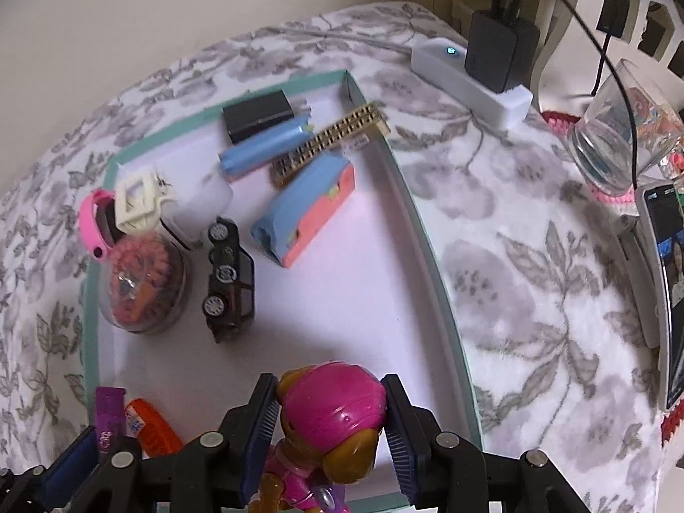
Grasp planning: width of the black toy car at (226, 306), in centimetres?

2.5 cm

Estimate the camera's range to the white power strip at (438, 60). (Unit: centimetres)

19.7 cm

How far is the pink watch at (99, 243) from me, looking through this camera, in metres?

0.171 m

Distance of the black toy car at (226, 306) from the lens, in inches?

6.0 in

